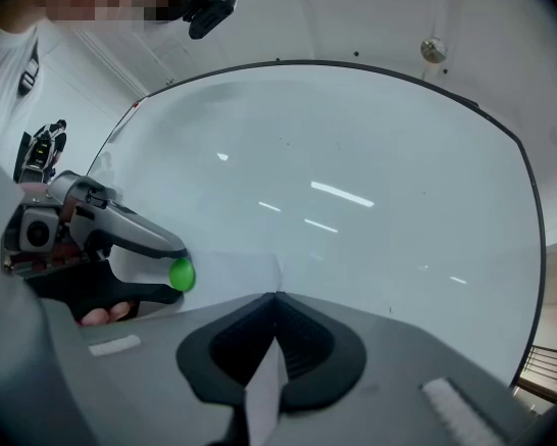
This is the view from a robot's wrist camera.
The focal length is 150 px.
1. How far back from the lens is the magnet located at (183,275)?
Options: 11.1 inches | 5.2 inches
5.2 inches
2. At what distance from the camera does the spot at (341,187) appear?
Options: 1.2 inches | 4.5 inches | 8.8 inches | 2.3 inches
4.5 inches
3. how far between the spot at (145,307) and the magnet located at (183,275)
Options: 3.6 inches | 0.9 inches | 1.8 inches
1.8 inches
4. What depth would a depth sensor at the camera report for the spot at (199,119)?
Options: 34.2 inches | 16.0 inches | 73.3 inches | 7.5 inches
7.5 inches
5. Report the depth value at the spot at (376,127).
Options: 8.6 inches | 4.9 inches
4.9 inches
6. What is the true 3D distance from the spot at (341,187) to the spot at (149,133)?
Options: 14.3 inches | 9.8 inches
14.3 inches
